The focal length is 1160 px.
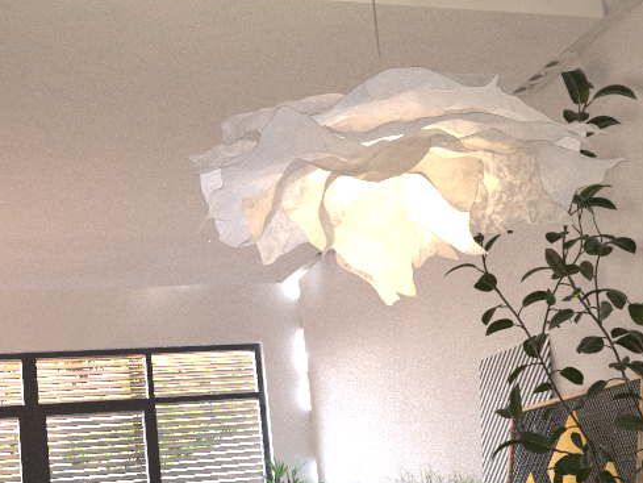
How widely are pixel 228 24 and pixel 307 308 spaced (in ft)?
19.8

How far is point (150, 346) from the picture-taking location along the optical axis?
444 inches

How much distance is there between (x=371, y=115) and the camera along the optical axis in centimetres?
288

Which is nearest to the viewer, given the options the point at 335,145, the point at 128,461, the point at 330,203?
the point at 335,145

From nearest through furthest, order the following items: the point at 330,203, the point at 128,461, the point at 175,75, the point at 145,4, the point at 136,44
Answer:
the point at 330,203
the point at 145,4
the point at 136,44
the point at 175,75
the point at 128,461

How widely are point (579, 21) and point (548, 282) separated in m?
1.74

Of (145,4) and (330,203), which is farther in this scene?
(145,4)

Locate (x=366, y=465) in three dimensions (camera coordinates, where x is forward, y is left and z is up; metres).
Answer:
(10.20, -0.40, -1.98)

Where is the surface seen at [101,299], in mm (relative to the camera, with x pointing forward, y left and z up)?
(11202, 2114, -559)

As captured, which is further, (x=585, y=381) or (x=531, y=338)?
(x=585, y=381)

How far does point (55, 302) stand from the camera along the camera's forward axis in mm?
11053

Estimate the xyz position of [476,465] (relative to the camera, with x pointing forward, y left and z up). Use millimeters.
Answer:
(8211, -1110, -1595)

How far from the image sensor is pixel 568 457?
620cm

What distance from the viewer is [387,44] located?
629cm

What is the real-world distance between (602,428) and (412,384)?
2876 millimetres

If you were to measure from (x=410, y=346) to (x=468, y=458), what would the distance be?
1.25 meters

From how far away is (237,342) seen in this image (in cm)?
1155

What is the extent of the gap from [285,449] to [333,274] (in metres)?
1.86

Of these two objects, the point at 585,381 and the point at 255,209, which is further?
the point at 585,381

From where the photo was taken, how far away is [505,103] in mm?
2847

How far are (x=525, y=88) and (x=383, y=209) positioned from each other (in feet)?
15.7

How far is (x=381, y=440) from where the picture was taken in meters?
9.86

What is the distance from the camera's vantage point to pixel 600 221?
22.3 feet
